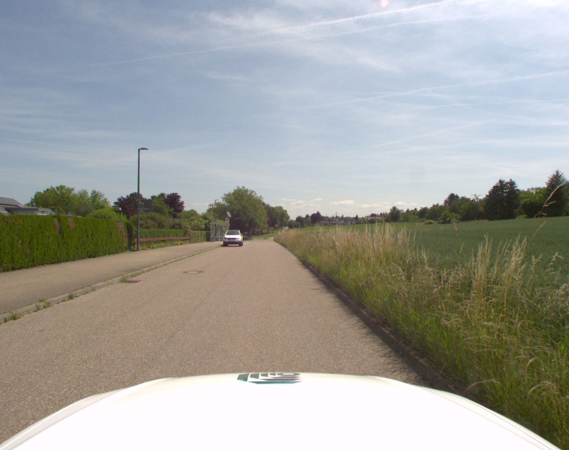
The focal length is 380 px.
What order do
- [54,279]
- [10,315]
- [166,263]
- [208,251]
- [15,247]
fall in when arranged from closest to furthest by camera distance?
[10,315]
[54,279]
[15,247]
[166,263]
[208,251]

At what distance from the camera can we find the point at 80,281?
10.2 meters

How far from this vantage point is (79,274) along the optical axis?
1163cm

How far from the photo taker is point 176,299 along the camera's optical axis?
835cm

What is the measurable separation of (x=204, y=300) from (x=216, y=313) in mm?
1163

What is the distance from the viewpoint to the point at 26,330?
577 cm

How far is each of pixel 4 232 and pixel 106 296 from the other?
520 cm

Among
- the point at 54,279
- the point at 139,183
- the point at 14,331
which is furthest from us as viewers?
the point at 139,183

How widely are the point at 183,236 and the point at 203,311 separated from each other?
3059cm

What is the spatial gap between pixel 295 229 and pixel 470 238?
19.7 m

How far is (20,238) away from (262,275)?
7.98 m

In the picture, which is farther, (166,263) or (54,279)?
(166,263)

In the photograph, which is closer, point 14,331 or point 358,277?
point 14,331

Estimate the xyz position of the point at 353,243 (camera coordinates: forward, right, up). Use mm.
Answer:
(9766, 1680, -461)

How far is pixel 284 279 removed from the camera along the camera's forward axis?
11.5 metres

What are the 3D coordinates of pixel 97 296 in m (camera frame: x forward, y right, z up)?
(8.63, -4.37, -1.63)

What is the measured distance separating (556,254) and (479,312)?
5.91m

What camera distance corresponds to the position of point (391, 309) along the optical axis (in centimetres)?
542

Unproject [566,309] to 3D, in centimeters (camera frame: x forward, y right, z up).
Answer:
(339, 237, -71)

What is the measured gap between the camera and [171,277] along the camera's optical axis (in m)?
12.3

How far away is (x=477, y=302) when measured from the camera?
369 cm

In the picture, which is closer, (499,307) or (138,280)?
(499,307)

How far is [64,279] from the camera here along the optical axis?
34.4 feet
